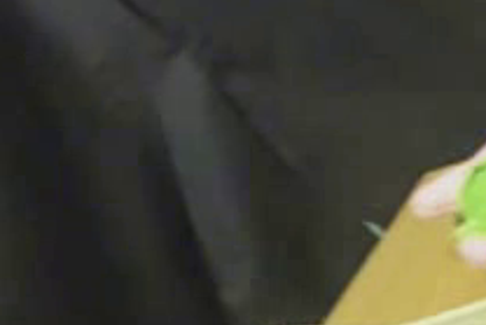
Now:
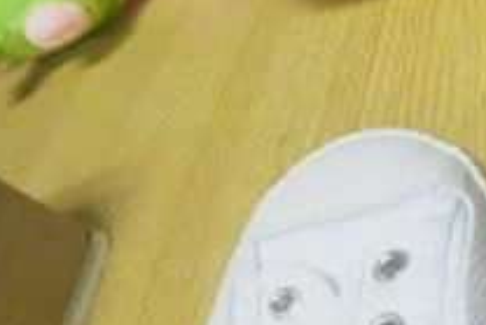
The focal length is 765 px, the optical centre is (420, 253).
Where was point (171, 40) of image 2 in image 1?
out of view
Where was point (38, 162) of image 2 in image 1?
out of view
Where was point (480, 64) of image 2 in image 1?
out of view
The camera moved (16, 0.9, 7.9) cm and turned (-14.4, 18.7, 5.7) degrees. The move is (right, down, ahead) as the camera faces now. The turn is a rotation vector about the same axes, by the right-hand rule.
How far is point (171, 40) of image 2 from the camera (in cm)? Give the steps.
Same point in image 1: out of view, so can't triangulate
Depth ≈ 39.4 cm
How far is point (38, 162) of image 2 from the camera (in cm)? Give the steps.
Same point in image 1: out of view, so can't triangulate
Depth ≈ 39.5 cm
